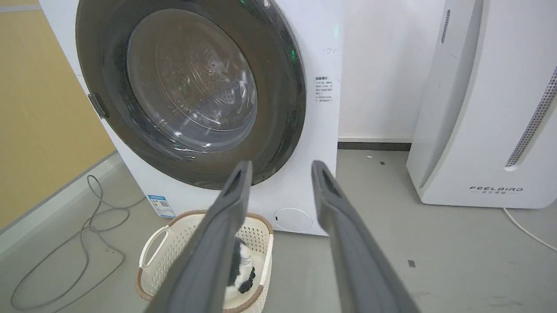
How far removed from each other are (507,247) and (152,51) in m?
1.037

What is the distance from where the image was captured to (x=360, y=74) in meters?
0.828

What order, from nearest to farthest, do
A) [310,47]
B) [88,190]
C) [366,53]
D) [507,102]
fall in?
[310,47]
[507,102]
[366,53]
[88,190]

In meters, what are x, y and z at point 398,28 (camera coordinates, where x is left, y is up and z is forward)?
(-0.411, 0.434, 0.716)

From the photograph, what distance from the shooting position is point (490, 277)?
51.0 cm

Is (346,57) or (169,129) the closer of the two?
(169,129)

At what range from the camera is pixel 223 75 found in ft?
1.524

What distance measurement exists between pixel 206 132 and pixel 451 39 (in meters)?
0.659

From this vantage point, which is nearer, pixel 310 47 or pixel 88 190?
pixel 310 47

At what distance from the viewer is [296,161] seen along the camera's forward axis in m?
0.494

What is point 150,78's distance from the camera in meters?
0.495

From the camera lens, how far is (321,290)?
54.3 centimetres

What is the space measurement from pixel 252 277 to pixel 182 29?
0.568 meters

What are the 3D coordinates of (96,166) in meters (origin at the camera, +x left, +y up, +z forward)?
(0.927, -0.059, 1.063)

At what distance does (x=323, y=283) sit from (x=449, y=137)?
525mm

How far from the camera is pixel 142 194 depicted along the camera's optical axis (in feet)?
3.084

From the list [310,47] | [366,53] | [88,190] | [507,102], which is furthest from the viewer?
[88,190]

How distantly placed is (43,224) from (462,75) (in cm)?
154.3

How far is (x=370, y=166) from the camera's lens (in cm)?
92.2

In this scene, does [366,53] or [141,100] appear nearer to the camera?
[141,100]

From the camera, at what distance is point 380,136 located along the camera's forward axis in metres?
0.954

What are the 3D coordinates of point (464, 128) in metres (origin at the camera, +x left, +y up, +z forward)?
(-0.465, 0.068, 0.521)

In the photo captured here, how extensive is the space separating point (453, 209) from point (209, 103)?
825 millimetres
